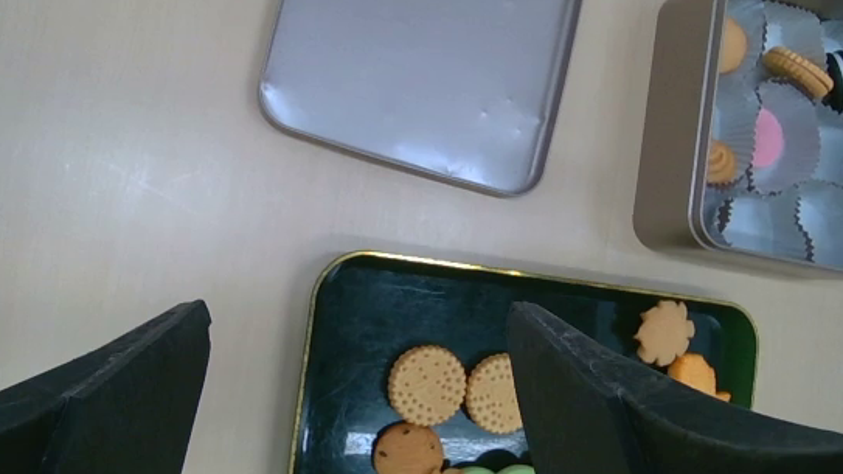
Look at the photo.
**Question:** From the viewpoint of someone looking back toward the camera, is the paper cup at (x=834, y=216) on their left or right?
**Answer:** Left

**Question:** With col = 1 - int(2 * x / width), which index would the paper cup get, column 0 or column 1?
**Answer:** Column 0

